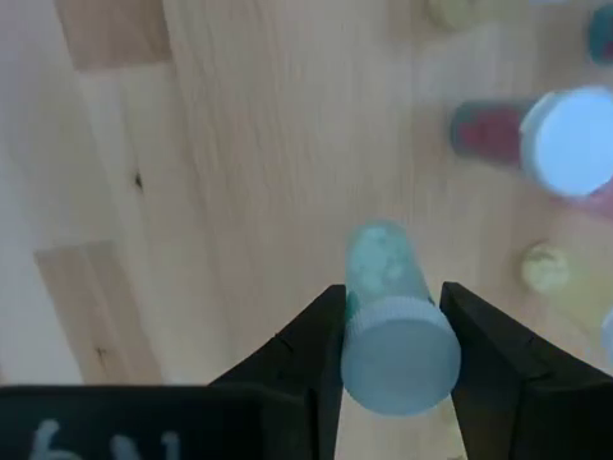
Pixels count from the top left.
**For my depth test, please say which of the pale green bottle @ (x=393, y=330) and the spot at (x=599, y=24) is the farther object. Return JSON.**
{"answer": "spot at (x=599, y=24)"}

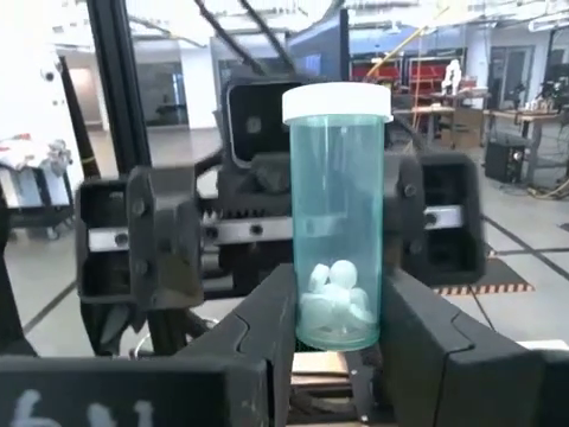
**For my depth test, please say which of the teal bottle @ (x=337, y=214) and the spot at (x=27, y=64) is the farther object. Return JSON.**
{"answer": "spot at (x=27, y=64)"}

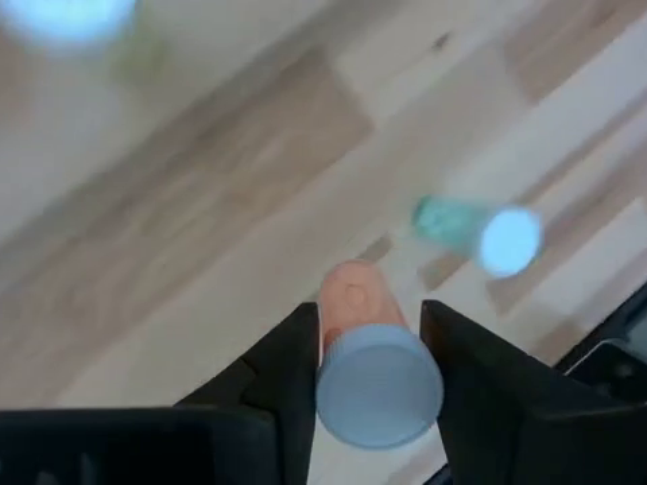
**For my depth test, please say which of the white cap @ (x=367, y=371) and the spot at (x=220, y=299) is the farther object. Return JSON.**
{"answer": "spot at (x=220, y=299)"}

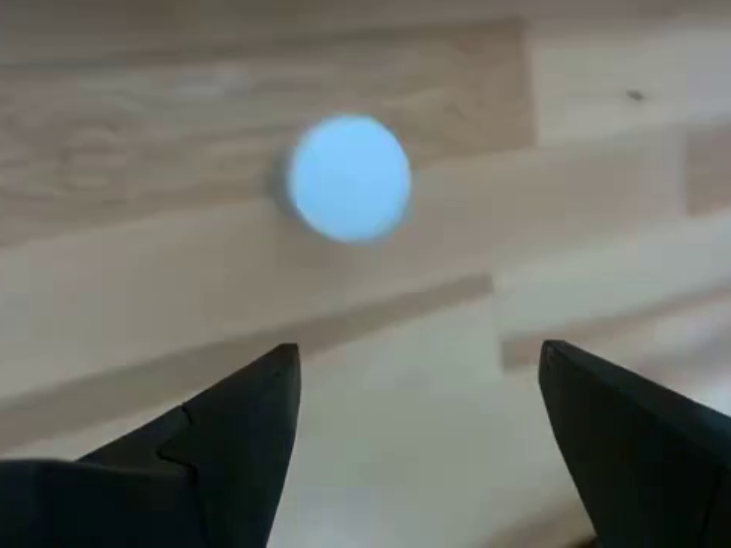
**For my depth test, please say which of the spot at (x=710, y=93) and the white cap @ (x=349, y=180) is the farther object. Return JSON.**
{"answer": "spot at (x=710, y=93)"}

